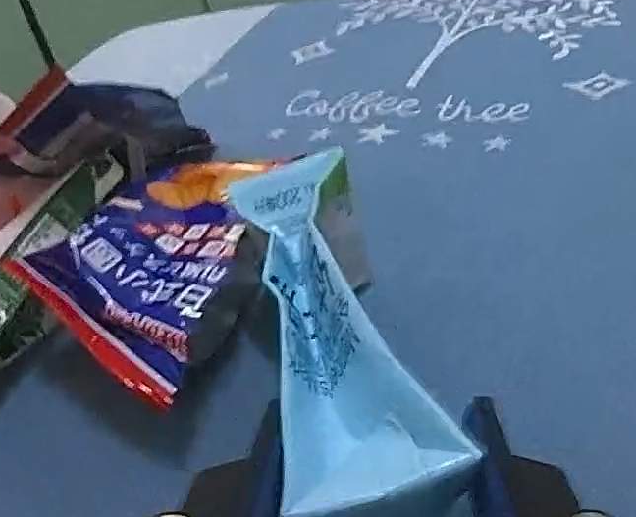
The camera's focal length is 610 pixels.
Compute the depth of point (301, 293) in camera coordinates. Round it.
14 cm
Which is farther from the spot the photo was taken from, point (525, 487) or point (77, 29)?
Point (77, 29)
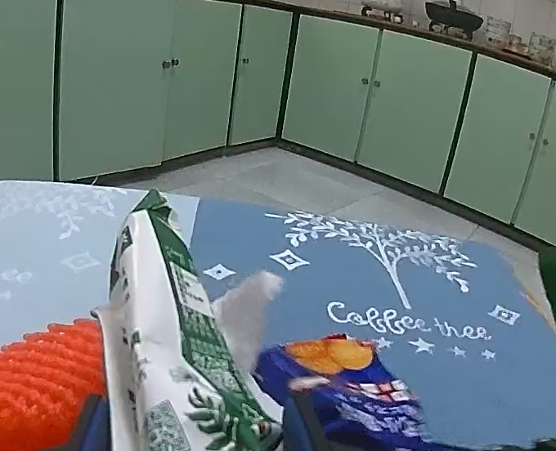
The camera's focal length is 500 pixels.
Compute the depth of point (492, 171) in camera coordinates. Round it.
214 cm
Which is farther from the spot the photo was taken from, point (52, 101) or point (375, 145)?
Point (375, 145)
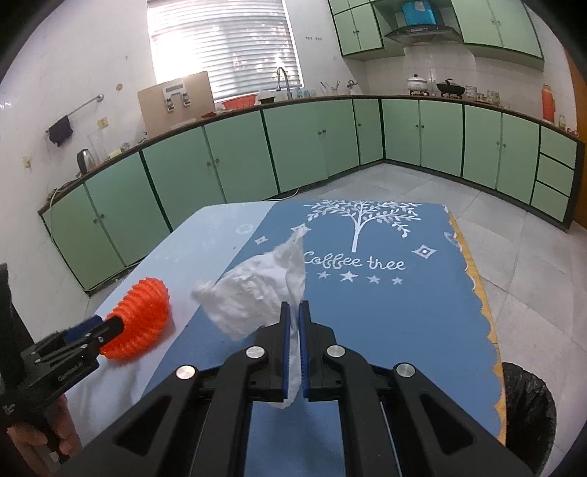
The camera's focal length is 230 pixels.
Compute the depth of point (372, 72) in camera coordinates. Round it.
218 cm
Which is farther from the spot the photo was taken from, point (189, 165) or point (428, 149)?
Point (428, 149)
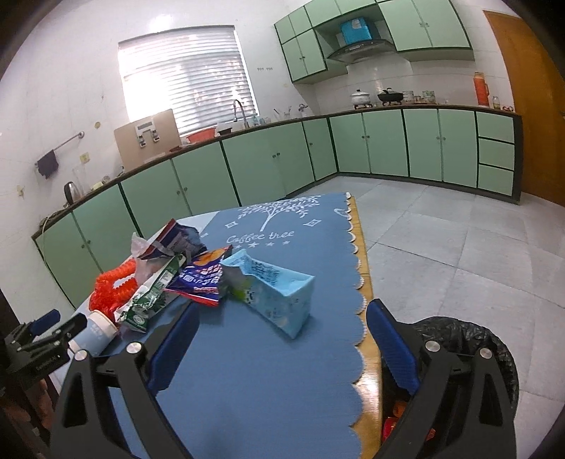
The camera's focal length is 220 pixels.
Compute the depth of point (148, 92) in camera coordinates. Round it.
148 cm
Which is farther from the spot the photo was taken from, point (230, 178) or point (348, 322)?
Point (230, 178)
